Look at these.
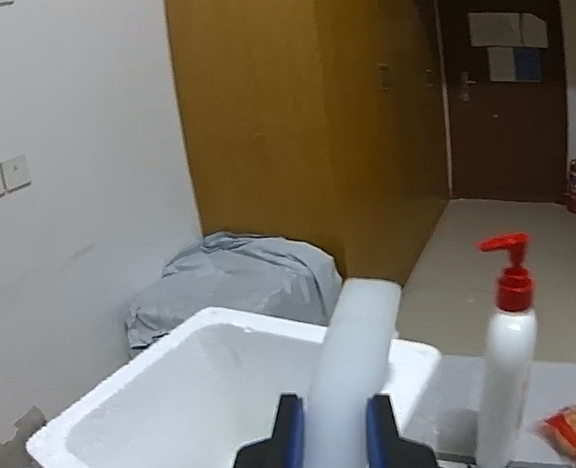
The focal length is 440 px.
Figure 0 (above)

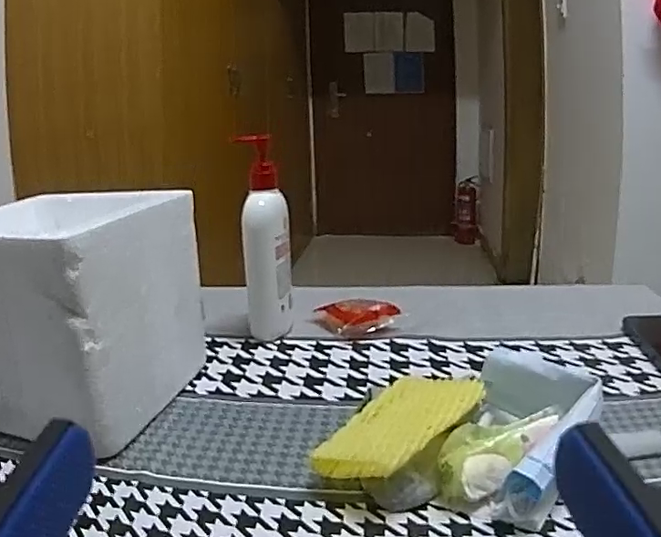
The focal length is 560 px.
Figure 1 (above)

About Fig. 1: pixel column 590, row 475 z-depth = 4 inches
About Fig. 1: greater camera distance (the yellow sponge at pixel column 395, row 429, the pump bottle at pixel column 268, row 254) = The pump bottle
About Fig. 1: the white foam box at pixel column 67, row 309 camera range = 13 inches
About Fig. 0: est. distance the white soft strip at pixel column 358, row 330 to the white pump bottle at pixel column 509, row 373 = 8 inches
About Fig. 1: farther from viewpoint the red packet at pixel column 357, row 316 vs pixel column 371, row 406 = The red packet at pixel column 357, row 316
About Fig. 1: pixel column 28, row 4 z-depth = 58 inches
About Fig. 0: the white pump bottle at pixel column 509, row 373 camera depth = 10 inches
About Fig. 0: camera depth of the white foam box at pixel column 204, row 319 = 12 inches
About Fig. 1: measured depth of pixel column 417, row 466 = 12 inches
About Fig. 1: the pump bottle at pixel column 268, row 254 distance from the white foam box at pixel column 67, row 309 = 9 inches
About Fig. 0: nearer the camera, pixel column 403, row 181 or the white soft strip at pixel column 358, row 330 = The white soft strip at pixel column 358, row 330
